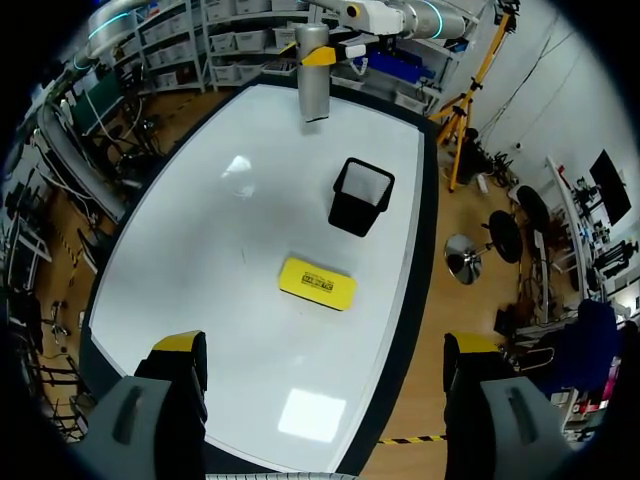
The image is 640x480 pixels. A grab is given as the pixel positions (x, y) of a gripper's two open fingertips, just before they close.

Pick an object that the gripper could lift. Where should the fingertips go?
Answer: [[308, 308], [323, 266]]

